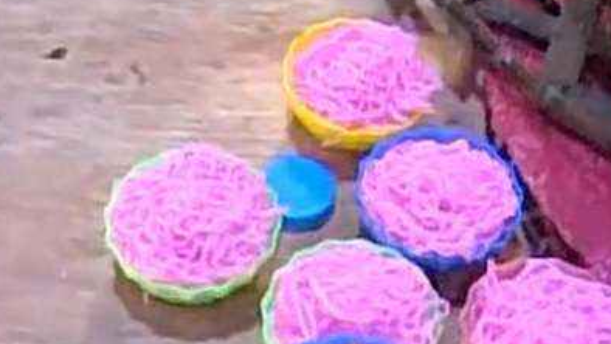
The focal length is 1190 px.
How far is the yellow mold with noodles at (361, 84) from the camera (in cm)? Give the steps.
Edge pixels: (280, 82), (442, 82)
Actual span ≈ 6.7 cm
Apparent span = 442 - 280 = 162 px
Depth = focal length × actual span / apparent span = 1190 × 6.7 / 162 = 49.2 cm
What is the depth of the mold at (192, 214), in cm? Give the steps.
Edge pixels: (104, 223), (281, 223)
Actual span ≈ 6.6 cm
Apparent span = 281 - 104 = 177 px
Depth = focal length × actual span / apparent span = 1190 × 6.6 / 177 = 44.4 cm
